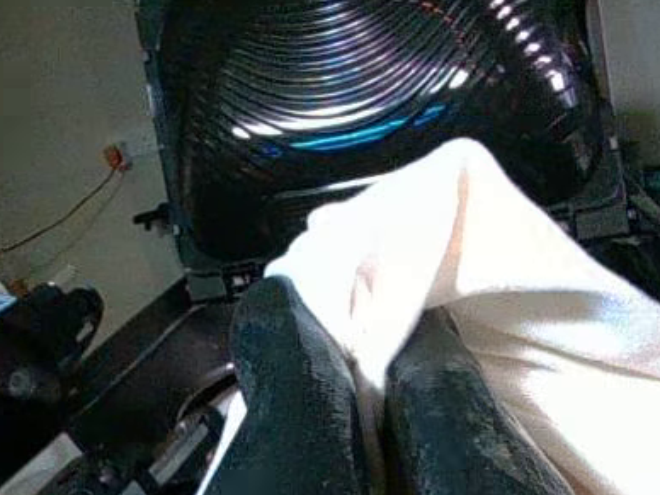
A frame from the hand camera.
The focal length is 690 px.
Operator: How far apart are pixel (361, 417) and pixel (448, 63) in real space, point to point?
Robot: 65.2 centimeters
Operator: which is nearer, pixel (376, 318) or pixel (51, 347)
Robot: pixel (376, 318)
Operator: Estimate depth: pixel (361, 417).
Robot: 7.3 centimeters
